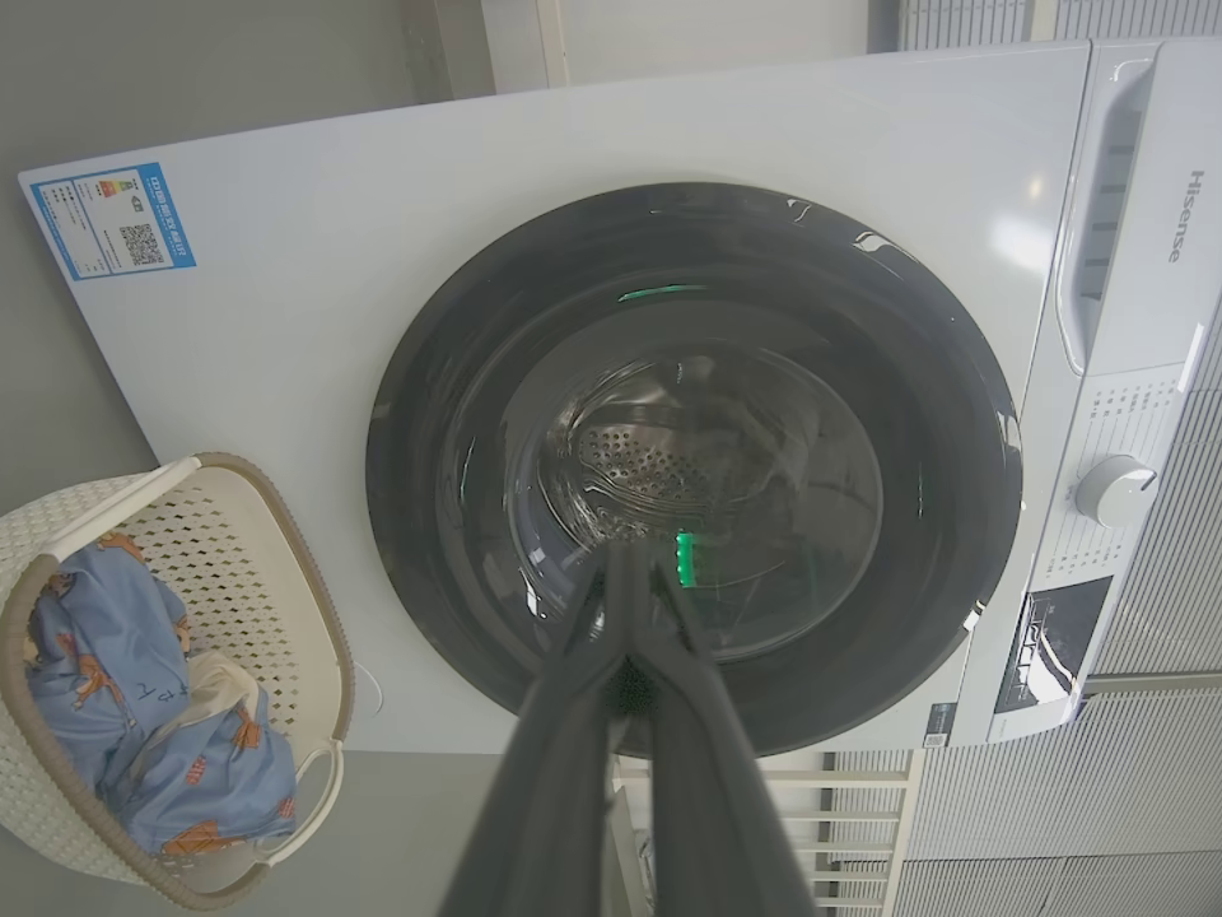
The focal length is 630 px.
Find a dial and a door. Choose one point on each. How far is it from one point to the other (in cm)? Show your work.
Dial: at (1115, 489), depth ≈ 46.8 cm
Door: at (442, 383), depth ≈ 43.4 cm
Offset in the image plane ≈ 50.3 cm
Depth offset = 46.8 - 43.4 = 3.4 cm
Straight-line distance = √(offset in the image plane² + depth offset²) = √(50.3² + 3.4²) = 50.4 cm
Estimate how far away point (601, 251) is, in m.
0.388
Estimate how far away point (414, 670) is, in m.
0.620
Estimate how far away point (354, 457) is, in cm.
50.0
